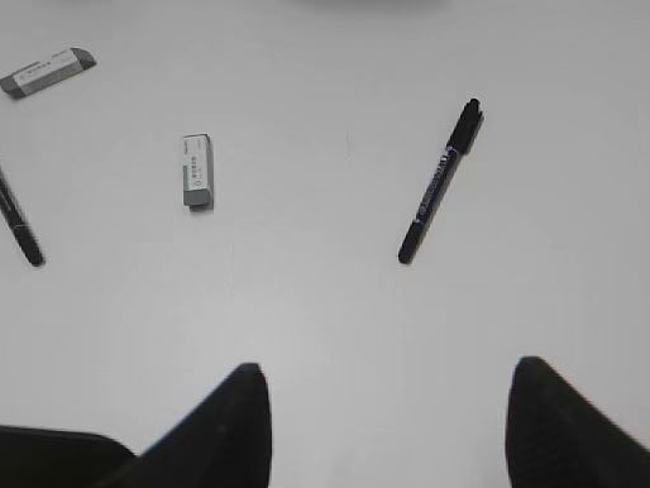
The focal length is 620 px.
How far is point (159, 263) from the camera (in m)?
0.38
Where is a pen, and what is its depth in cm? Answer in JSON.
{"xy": [462, 138], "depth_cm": 41.2}
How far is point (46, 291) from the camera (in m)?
0.37
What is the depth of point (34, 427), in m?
0.33
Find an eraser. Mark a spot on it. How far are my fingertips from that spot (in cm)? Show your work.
Where the fingertips would meet: at (392, 409), depth: about 12.1 cm
Eraser: at (68, 62), depth: about 44.2 cm
Forward = object depth - fingertip depth = 44.2 - 12.1 = 32.1 cm
Right of the fingertips: about -23.2 cm
Down from the fingertips: about -17.9 cm
Straight-line distance = sqrt(forward^2 + right^2 + down^2) = sqrt(32.1^2 + (-23.2)^2 + (-17.9)^2) = 43.5 cm
